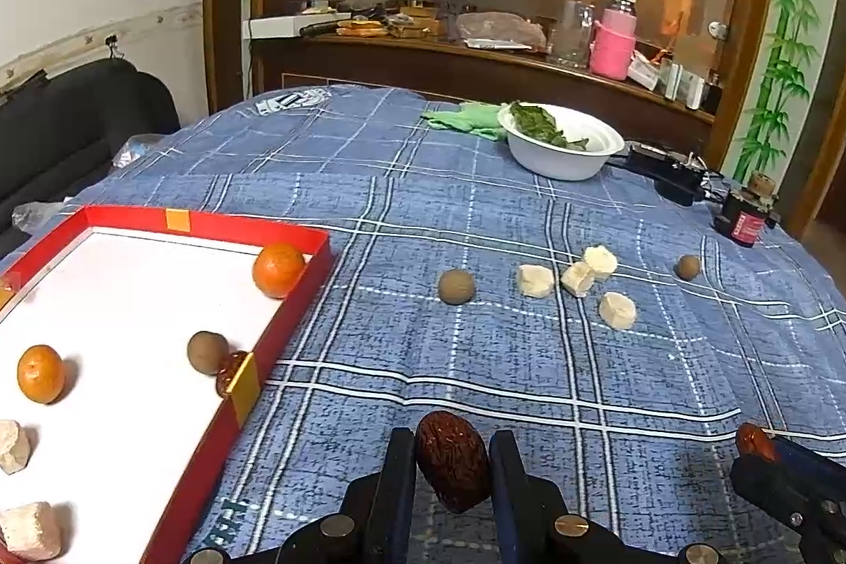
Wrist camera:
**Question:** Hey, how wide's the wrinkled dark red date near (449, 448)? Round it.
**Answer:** That'd be about 2 centimetres.

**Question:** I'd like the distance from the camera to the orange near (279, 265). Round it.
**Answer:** Roughly 24 centimetres from the viewpoint.

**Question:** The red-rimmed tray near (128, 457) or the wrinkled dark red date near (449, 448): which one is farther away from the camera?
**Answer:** The red-rimmed tray lies farther out.

